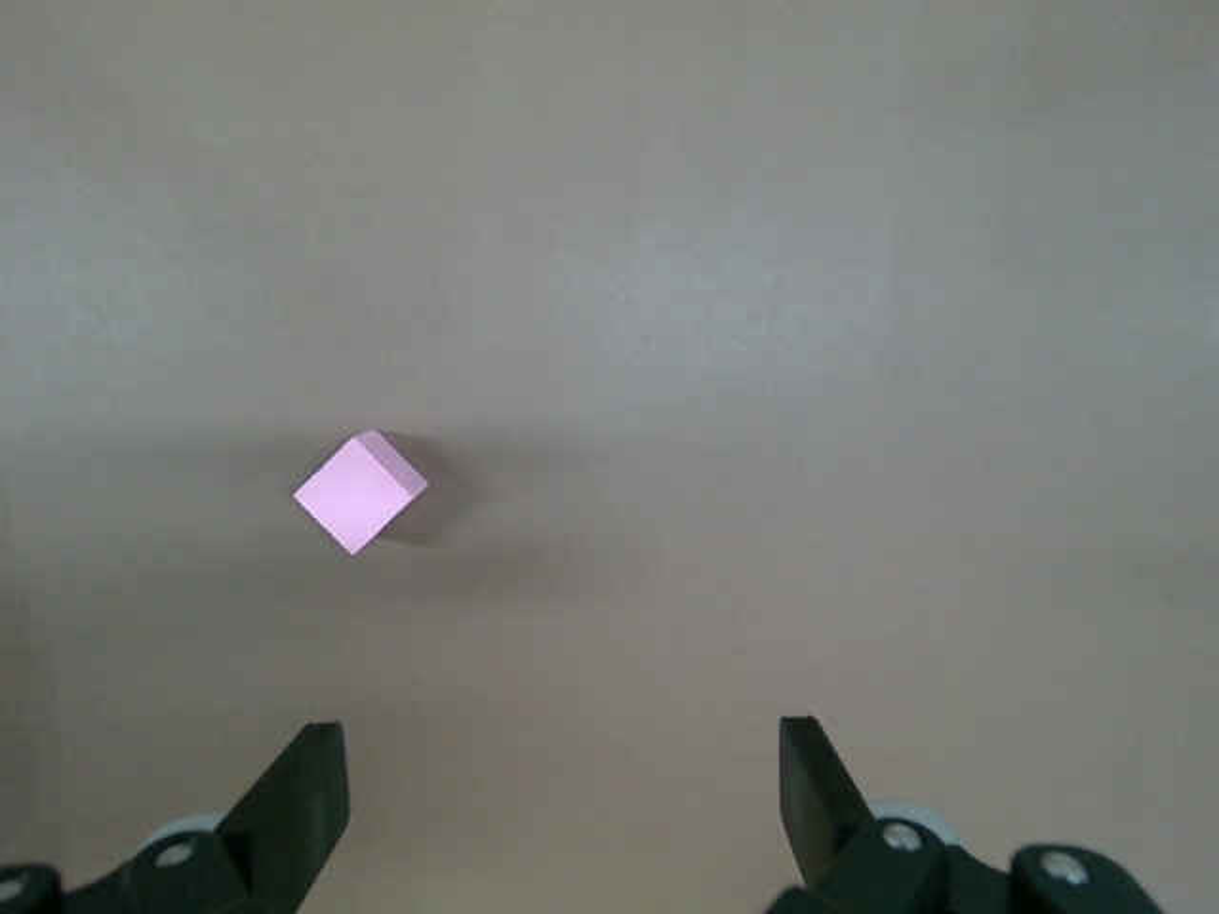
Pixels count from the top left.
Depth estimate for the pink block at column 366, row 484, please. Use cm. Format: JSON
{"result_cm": 51.4}
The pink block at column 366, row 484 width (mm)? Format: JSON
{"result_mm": 75}
